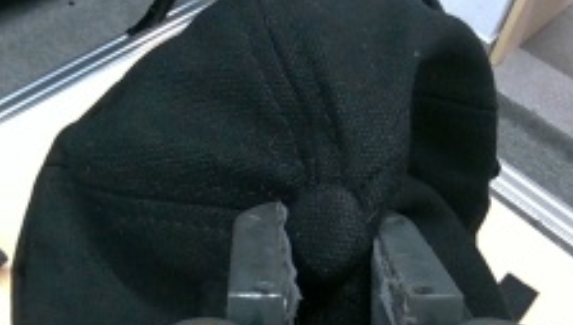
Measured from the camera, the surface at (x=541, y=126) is 1507 mm away.
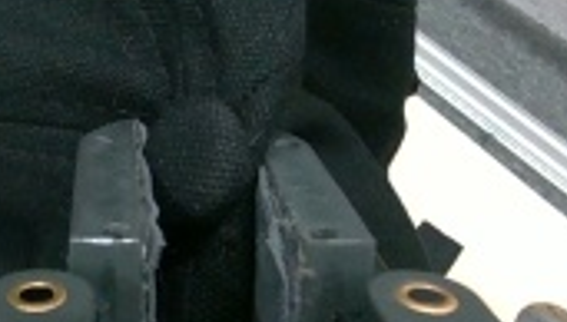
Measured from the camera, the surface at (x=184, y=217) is 96 mm away.
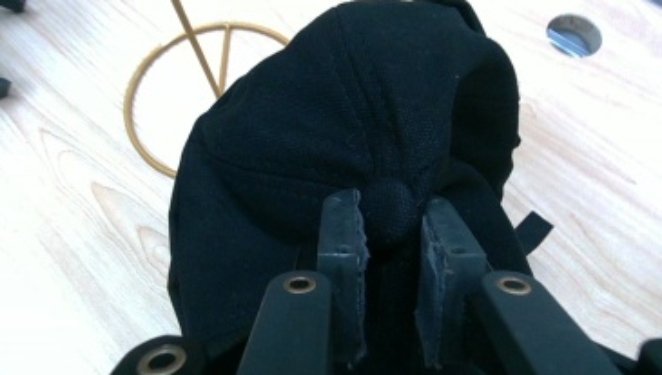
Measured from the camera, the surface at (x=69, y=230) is 298 mm away.
